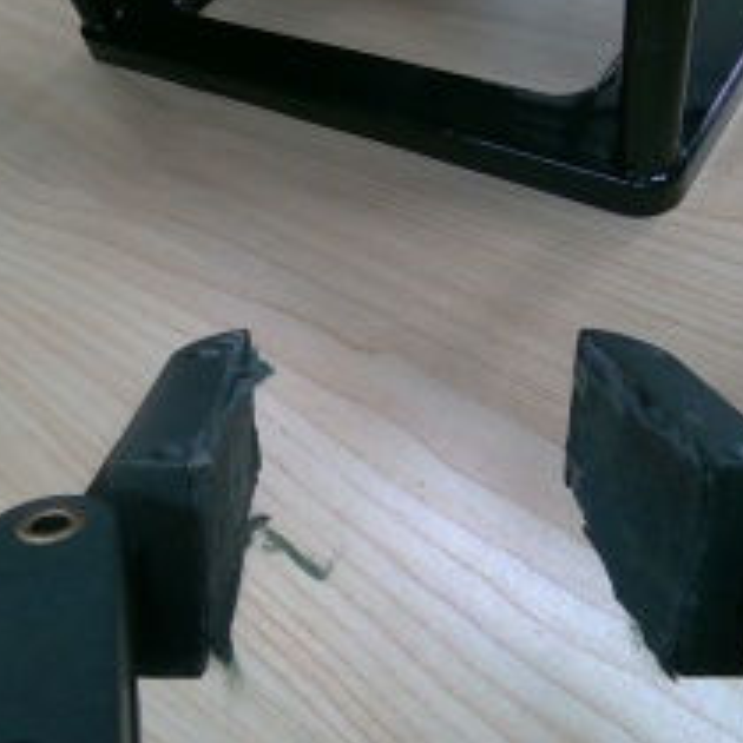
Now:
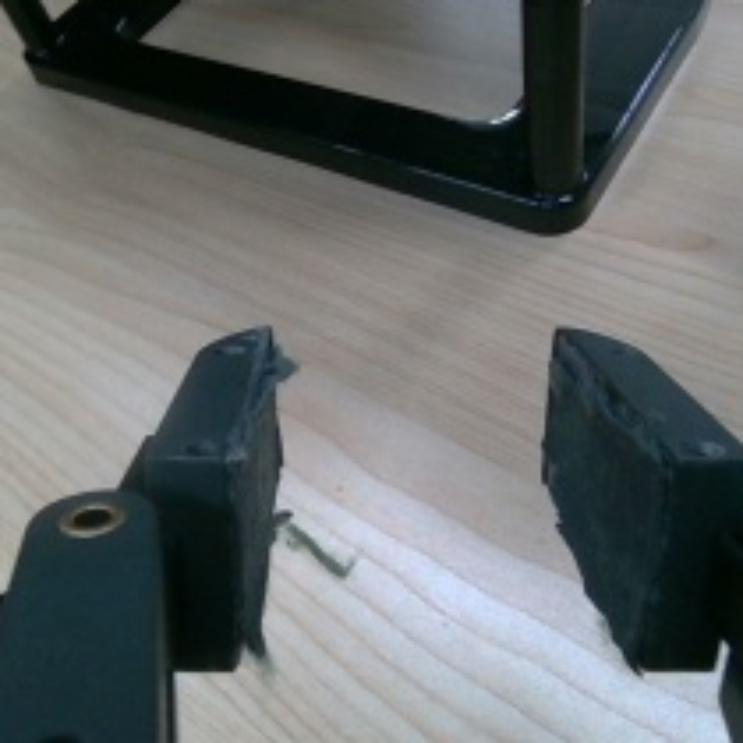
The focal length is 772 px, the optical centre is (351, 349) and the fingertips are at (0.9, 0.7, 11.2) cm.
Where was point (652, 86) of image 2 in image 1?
out of view
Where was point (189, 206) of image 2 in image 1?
[254, 186]
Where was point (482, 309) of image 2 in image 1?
[570, 295]
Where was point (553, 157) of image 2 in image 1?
[649, 133]
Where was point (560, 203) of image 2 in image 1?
[654, 182]
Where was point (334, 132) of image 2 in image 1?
[405, 108]
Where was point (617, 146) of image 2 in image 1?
[716, 121]
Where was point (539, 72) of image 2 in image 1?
[643, 40]
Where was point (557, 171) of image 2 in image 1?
[652, 148]
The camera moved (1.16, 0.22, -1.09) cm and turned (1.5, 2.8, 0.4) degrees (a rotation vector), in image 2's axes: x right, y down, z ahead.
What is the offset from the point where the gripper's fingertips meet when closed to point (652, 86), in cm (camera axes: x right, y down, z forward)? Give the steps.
Same point in image 1: out of view, so can't triangulate
Estimated depth ≈ 25.6 cm
Right of the camera = (x − centre x) × depth / focal length = (652 − 351) × 25.6 / 772 = 10.0 cm
Down from the camera = (y − centre y) × depth / focal length = (86 − 349) × 25.6 / 772 = -8.7 cm
From the fingertips = (right, down, depth) − fingertips = (10.0, -8.7, 25.6) − (0.9, 0.7, 11.2) = (9.1, -9.4, 14.4) cm
Is that point where the fingertips would close? no
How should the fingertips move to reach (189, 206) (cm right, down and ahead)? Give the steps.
Same point in image 1: (254, 186)
Lens distortion: small
Corrected for the turn = (254, 186) rotated by (-1.5, -2.8, -0.4) degrees = (215, 207)
Disparity in x = 215 − 189 = 26 px
Pixels from centre = 215 − 351 = -136 px
Depth = (focal length × move right − pixels from centre × move ahead) / disparity = (772 × 1.16 − (-136) × (-1.09)) / 26 = (895.52 − 148.24) / 26 = 747.28 / 26 = 28.7 cm
Right of the camera = (x − centre x) × depth / focal length = (189 − 351) × 28.7 / 772 = -6.0 cm
Down from the camera = (y − centre y) × depth / focal length = (206 − 349) × 28.7 / 772 = -5.3 cm
From the fingertips = (right, down, depth) − fingertips = (-6.0, -5.3, 28.7) − (0.9, 0.7, 11.2) = (-6.9, -6.0, 17.5) cm
Is that point where the fingertips would close? no
